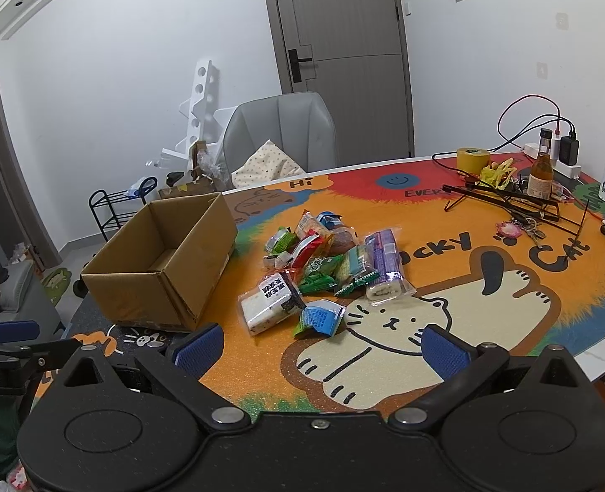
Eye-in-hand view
[request] From this vantage point, how far off is the surface at (225, 137)?
a. 1.6 feet
b. 2.5 feet
c. 6.5 feet
d. 4.0 feet
[reply] d.
[request] From this vantage point, how far off is the surface at (301, 201)?
a. 2.1 feet
b. 1.4 feet
c. 3.2 feet
d. 0.9 feet
[reply] a.
[request] From this vantage point, how far off is the surface at (59, 332)?
a. 14.2 feet
b. 8.1 feet
c. 4.7 feet
d. 2.7 feet
[reply] c.
